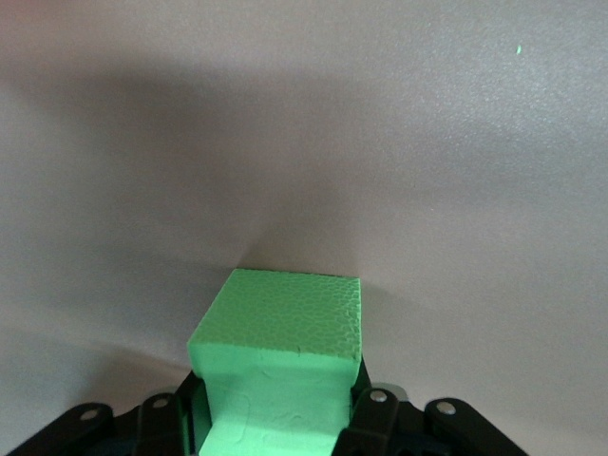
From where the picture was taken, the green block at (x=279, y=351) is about 12 cm away.
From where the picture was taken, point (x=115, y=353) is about 20 cm away.
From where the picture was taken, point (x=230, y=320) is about 13 cm away.
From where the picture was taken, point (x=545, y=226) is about 15 cm away.
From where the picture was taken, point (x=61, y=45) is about 15 cm away.
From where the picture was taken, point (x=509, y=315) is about 17 cm away.
